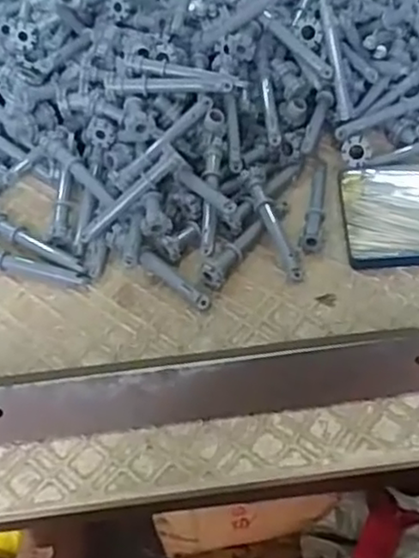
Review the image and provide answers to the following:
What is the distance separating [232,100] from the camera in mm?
534

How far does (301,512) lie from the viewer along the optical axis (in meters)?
1.029

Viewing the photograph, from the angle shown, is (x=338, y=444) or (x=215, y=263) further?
(x=215, y=263)

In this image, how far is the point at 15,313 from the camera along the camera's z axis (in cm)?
49.4

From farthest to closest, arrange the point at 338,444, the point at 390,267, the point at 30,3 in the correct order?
the point at 30,3 → the point at 390,267 → the point at 338,444

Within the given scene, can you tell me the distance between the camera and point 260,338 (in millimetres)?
449

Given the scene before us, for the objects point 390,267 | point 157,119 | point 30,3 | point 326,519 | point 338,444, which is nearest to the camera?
point 338,444

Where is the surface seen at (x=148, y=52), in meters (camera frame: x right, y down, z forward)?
(-0.048, -0.181, 0.548)

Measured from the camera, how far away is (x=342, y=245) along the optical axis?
19.06 inches

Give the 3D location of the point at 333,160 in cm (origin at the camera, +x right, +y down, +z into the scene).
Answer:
(10.1, -9.6, 53.9)

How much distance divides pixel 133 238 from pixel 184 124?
0.097 meters

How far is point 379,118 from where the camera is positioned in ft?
1.760

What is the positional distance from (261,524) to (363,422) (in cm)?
68.7

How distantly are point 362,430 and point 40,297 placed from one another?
0.805 feet

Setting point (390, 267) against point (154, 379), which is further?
point (390, 267)

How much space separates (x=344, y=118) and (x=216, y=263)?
168mm

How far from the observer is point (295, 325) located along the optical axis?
1.479 ft

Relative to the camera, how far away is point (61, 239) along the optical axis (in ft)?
1.694

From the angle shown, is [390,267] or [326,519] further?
[326,519]

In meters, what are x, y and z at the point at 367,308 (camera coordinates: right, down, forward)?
(0.108, 0.020, 0.452)

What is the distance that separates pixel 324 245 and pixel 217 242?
0.078 m

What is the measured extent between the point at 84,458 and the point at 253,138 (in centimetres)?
28.3

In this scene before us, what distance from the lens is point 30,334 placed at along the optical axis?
48.1cm
